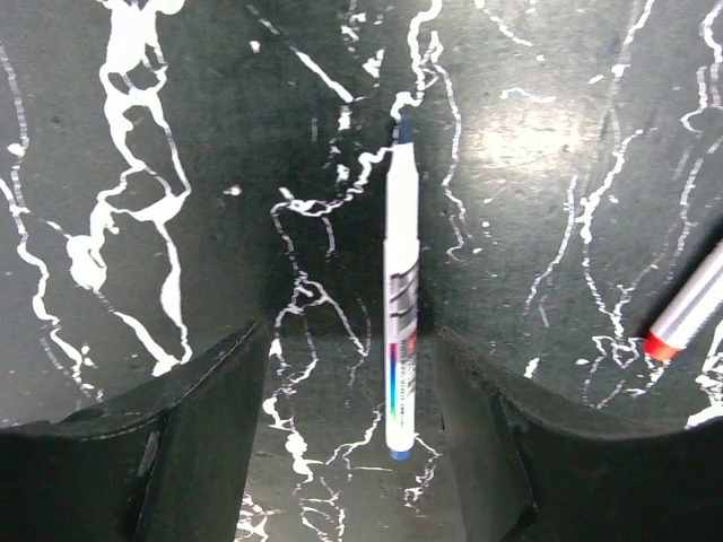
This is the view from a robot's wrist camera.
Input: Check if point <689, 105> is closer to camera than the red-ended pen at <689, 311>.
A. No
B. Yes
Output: B. Yes
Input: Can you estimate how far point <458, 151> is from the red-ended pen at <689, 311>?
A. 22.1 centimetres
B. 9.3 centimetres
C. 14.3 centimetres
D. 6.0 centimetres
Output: B. 9.3 centimetres
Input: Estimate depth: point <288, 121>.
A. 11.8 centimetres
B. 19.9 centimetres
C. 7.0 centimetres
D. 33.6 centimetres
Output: A. 11.8 centimetres
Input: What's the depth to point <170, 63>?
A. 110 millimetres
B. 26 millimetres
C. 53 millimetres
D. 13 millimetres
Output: A. 110 millimetres
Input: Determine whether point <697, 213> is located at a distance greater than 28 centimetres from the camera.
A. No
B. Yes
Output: A. No
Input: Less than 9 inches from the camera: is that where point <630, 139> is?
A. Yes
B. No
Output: A. Yes
